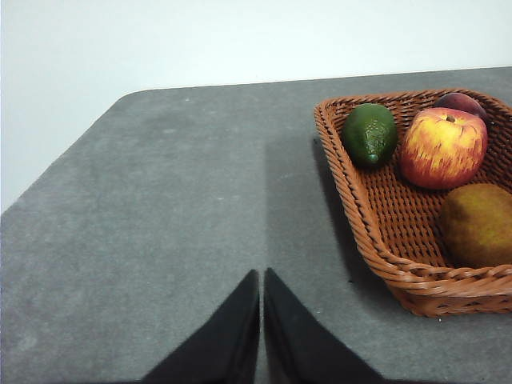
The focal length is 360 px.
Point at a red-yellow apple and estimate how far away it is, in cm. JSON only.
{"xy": [445, 142], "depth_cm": 30.3}
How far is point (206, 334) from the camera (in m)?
0.083
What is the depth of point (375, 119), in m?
0.363
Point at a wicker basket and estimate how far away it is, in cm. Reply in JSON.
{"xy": [392, 214], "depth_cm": 31.8}
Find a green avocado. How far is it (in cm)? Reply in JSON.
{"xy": [369, 132], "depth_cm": 35.7}
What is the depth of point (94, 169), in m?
0.444
